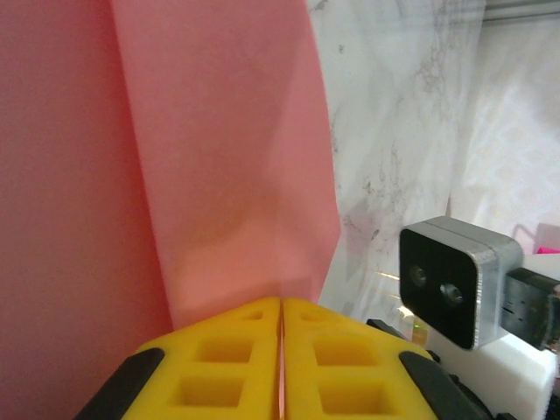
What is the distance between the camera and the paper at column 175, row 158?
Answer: approximately 2.8 inches
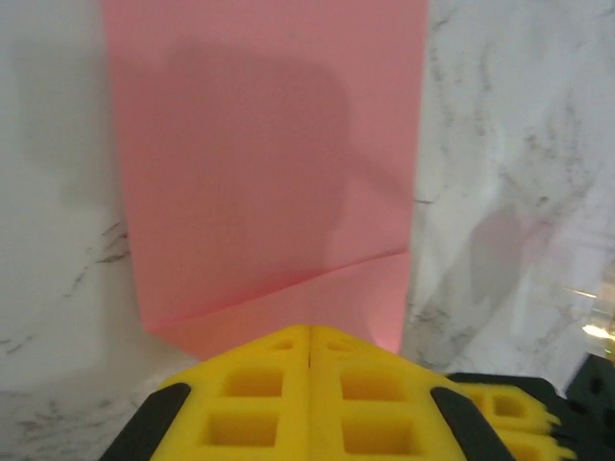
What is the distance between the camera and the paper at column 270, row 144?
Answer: approximately 3.9 inches
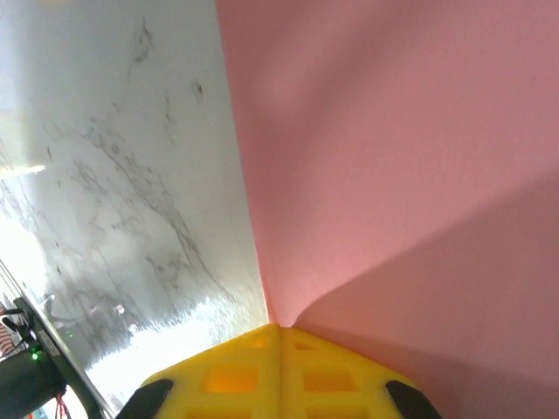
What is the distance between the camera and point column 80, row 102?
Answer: approximately 5.2 inches
